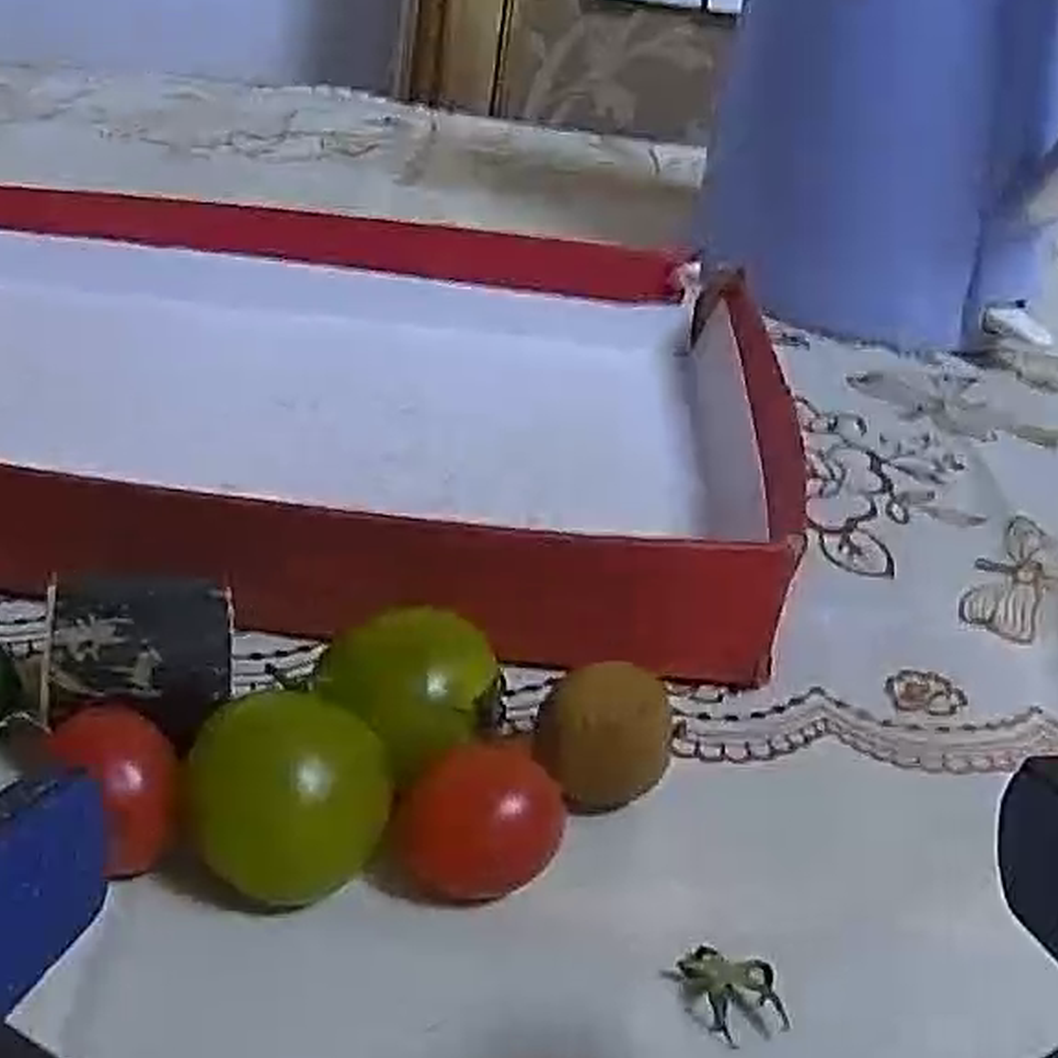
The true width of the green tomato near (x=282, y=782) is 0.03 metres.
Of the pair the blue kettle and the green tomato near (x=282, y=782), the one farther out is the blue kettle.
For the small red tomato near (x=477, y=825), the width is 0.03 metres.
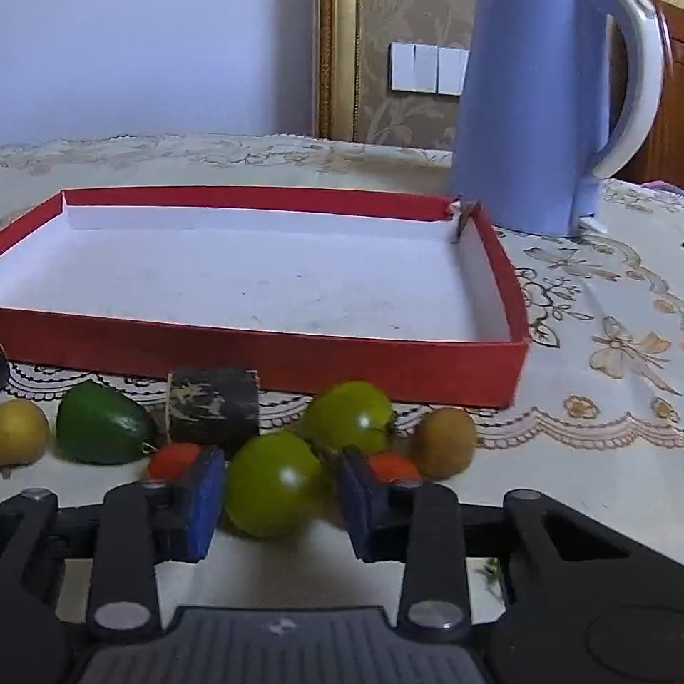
Of the pair the blue kettle and the red box, the one farther out is the blue kettle.
